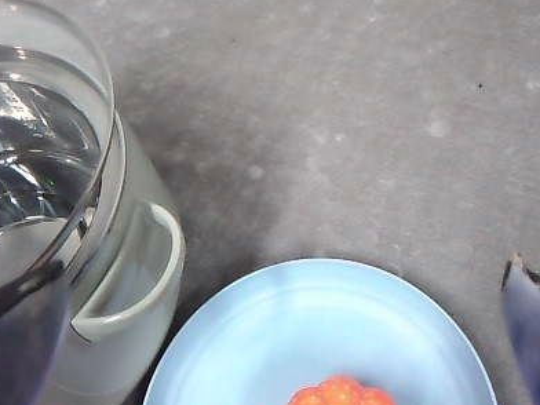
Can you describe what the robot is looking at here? The camera looks down at a mottled grey surface. On the left is a pale pot-like container with a side handle and a clear, glassy top, and near the bottom is a light blue plate holding something bumpy and orange-red. Dark gripper fingertips show at the left and right edges.
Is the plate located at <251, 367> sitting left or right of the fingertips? Left
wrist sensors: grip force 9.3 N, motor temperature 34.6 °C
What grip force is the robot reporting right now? The grip force reads 9.3 N.
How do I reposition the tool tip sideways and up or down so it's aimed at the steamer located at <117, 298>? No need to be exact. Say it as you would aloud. Left: eighty-five millimetres, then down: one hundred five millimetres
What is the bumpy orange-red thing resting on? A light blue plate
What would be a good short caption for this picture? Pale pot and blue plate on a grey surface
